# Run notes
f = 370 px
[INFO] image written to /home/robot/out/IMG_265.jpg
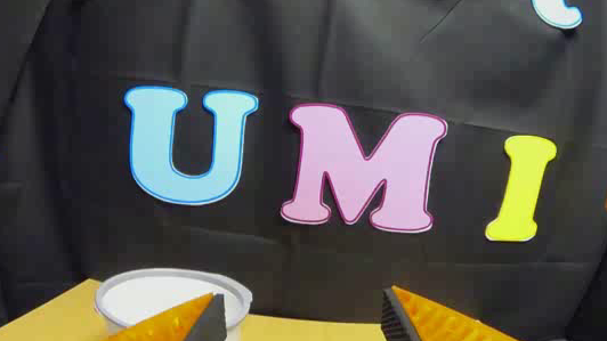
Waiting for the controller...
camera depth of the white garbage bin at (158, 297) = 20 in.
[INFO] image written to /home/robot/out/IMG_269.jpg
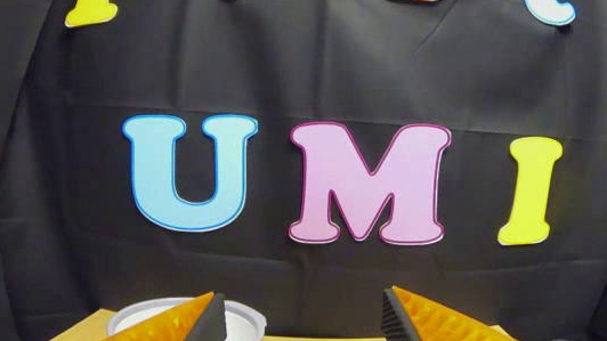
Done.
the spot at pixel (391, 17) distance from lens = 29 in.
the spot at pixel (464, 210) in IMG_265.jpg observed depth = 30 in.
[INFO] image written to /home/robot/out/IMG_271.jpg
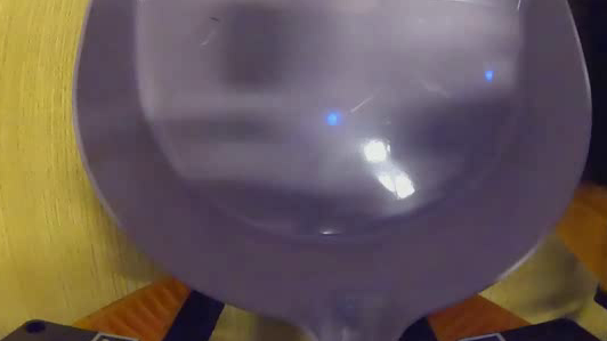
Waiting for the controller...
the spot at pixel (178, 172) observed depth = 6 in.
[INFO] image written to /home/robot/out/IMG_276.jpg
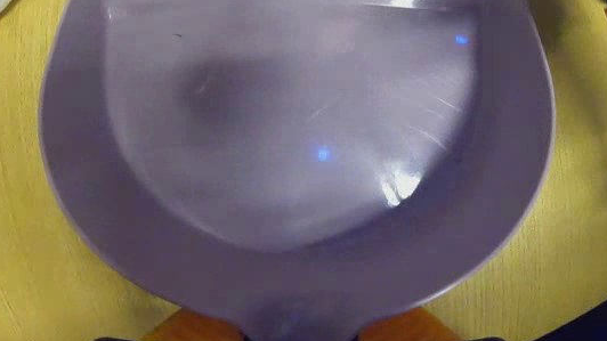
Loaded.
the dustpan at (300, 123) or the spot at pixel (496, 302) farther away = The spot at pixel (496, 302).
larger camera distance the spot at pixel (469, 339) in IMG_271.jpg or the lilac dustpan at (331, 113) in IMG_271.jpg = The lilac dustpan at (331, 113) in IMG_271.jpg.
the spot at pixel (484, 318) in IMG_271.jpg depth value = 4 in.
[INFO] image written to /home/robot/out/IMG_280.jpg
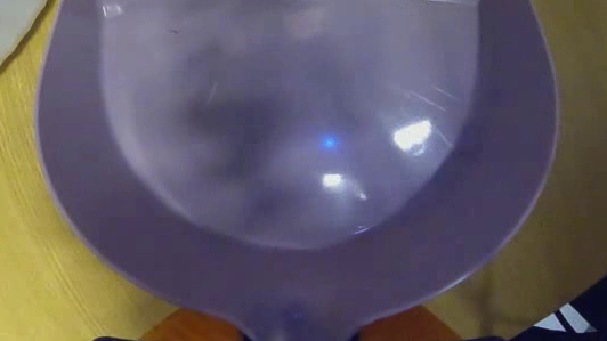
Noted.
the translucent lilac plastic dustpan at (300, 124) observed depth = 6 in.
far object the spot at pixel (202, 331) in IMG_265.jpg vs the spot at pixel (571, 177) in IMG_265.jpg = The spot at pixel (571, 177) in IMG_265.jpg.
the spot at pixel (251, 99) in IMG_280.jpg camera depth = 6 in.
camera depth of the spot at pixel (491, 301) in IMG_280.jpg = 7 in.
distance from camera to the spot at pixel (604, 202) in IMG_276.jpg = 8 in.
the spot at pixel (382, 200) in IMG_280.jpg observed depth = 6 in.
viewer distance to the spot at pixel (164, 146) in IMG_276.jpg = 6 in.
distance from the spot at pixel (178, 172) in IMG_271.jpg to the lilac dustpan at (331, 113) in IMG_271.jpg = 3 in.
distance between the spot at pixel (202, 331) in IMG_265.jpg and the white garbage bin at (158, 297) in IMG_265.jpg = 18 in.
